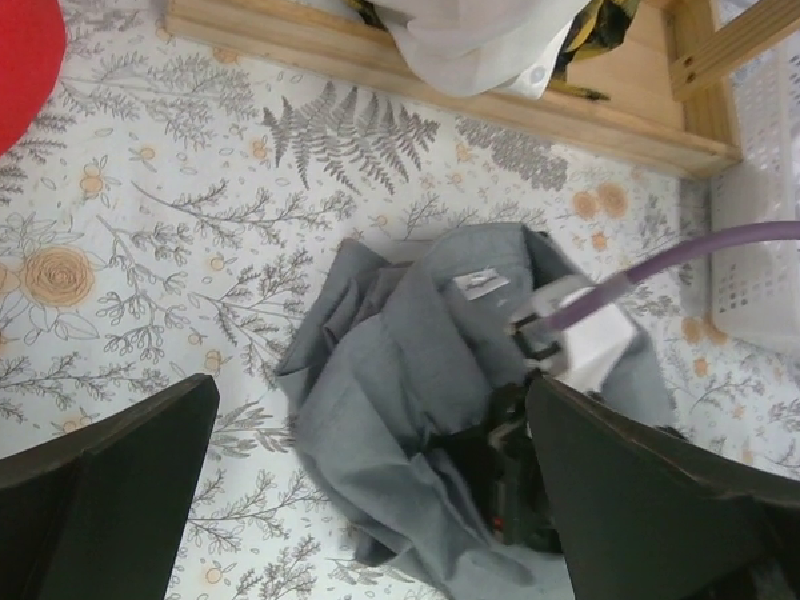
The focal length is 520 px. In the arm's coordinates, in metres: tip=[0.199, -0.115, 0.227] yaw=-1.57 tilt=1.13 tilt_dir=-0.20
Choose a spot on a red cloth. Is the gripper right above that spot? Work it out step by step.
Red cloth: pixel (8, 36)
Going straight down, the gripper lands at: (246, 416)
Gap right in the picture ≈ -0.158 m
Gap up in the picture ≈ 0.220 m
Picture right, in the arm's axes = (cos(yaw), sin(yaw)) = (cos(-1.57), sin(-1.57)) = (0.001, -1.000)
Picture up, in the arm's axes = (-sin(yaw), cos(yaw)) = (1.000, 0.001)
Move = gap right × picture right + gap up × picture up = -0.158 × (0.001, -1.000) + 0.220 × (1.000, 0.001) = (0.220, 0.158) m
New position = tip + move = (0.199, -0.115) + (0.220, 0.158) = (0.419, 0.043) m
Length of the move = √(0.220² + 0.158²) = 0.271 m
Lined up (within 0.02 m)? 0.271 ≥ 0.02, so no
